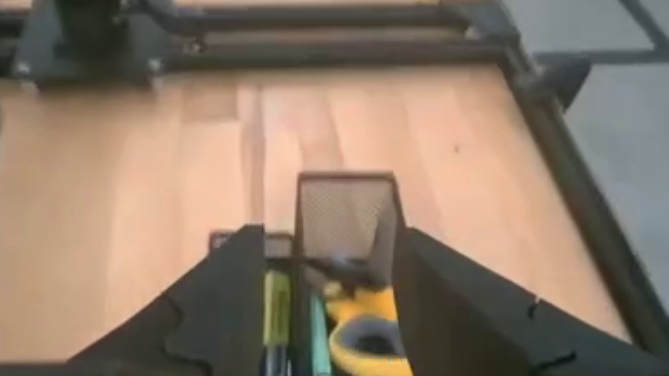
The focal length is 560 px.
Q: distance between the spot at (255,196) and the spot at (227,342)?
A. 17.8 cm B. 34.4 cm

B. 34.4 cm

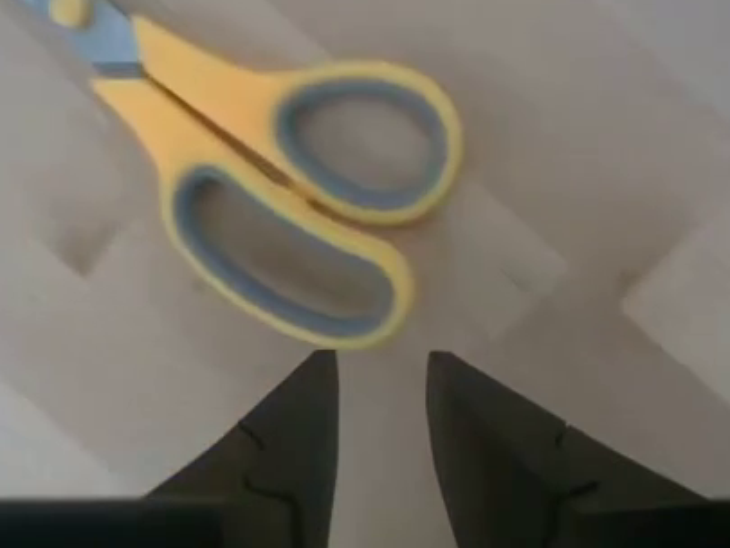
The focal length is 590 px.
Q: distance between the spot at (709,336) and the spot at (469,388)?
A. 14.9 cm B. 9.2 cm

B. 9.2 cm

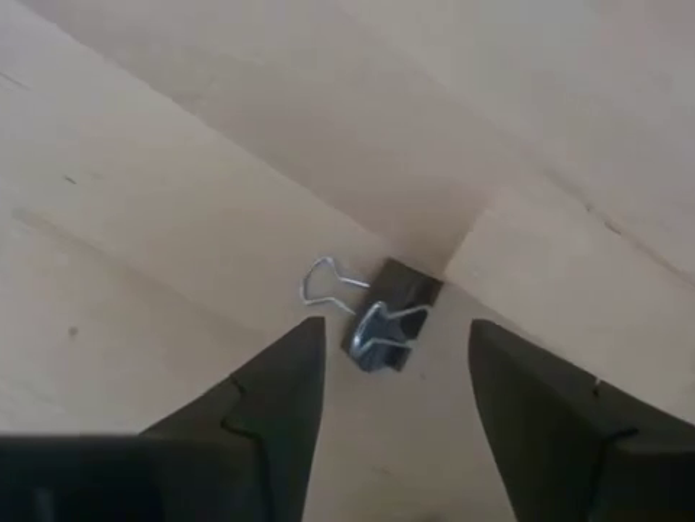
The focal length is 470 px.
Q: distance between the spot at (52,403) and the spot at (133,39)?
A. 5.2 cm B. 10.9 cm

B. 10.9 cm

